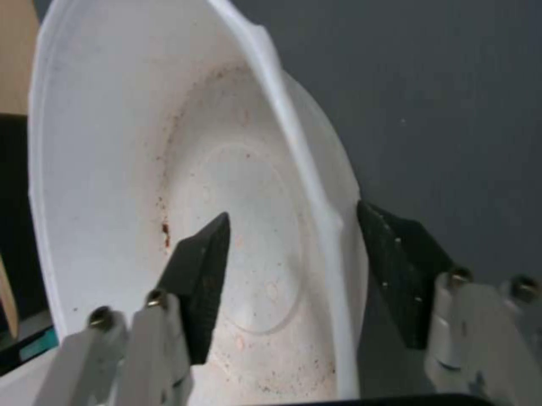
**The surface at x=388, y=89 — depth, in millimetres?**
That's 159mm.

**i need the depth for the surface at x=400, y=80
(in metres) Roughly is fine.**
Estimated at 0.16m.

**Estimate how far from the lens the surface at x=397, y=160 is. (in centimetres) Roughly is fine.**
16cm.

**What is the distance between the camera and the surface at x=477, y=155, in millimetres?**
Looks like 144mm.

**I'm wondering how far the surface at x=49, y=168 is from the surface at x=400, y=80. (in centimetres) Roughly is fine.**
Looks like 24cm.

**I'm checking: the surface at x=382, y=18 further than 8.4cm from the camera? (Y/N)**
Y

